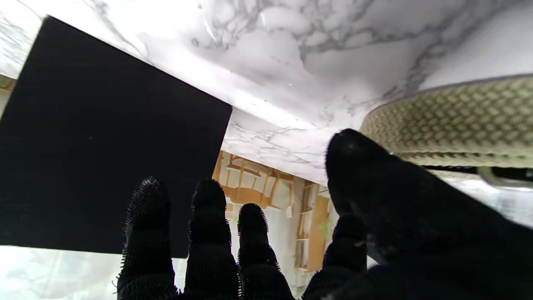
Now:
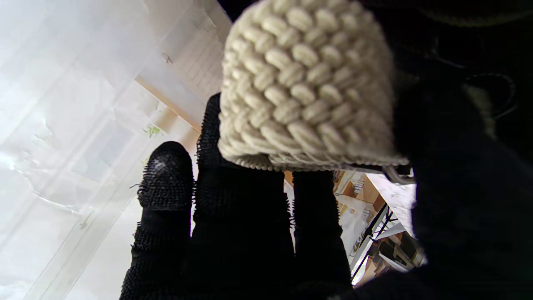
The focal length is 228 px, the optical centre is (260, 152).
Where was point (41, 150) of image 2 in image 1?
[32, 268]
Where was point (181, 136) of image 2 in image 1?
hidden
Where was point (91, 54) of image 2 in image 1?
hidden
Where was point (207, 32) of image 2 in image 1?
hidden
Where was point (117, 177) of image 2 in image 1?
[93, 265]
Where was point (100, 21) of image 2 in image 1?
hidden
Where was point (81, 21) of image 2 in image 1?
hidden
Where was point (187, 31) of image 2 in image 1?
hidden
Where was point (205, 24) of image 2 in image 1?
hidden
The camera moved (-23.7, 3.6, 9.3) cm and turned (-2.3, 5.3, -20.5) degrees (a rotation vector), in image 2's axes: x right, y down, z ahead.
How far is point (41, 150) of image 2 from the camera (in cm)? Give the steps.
In image 1: (32, 268)
Lens distortion: too large to triangulate
Depth ≈ 29.9 cm
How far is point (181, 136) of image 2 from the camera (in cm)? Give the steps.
In image 1: hidden, so can't triangulate
Depth ≈ 42.2 cm
